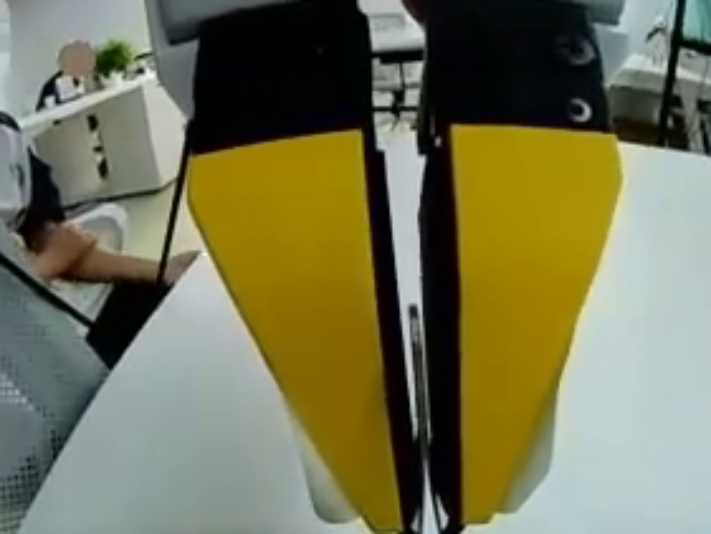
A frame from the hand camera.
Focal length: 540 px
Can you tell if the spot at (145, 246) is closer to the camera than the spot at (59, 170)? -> Yep.
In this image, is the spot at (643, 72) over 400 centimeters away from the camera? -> Nope.
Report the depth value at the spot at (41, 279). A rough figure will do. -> Roughly 25 centimeters.
